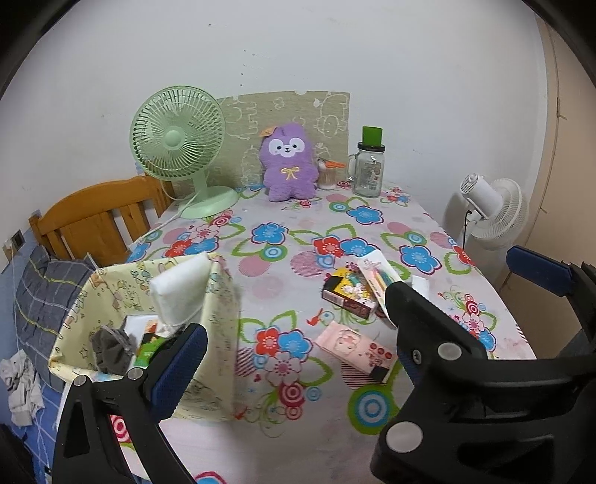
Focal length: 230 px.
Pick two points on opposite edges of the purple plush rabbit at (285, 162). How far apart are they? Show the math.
Real size ~ 12.5 cm
Opposite edges: (263, 166), (312, 159)
Size in pixels = sqrt((312 - 263)**2 + (166 - 159)**2) = 49 px
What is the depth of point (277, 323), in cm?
28.1
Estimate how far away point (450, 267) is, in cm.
34.9
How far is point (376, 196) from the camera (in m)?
0.575
